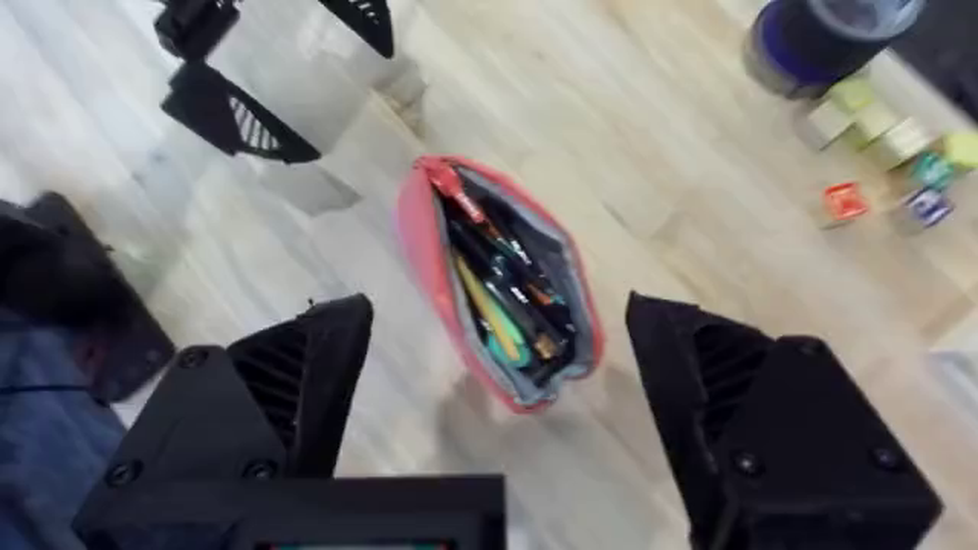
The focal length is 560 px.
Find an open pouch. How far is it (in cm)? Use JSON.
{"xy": [505, 291], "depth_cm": 46.6}
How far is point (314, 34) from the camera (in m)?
0.553
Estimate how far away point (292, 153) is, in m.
0.408
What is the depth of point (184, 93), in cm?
36.1
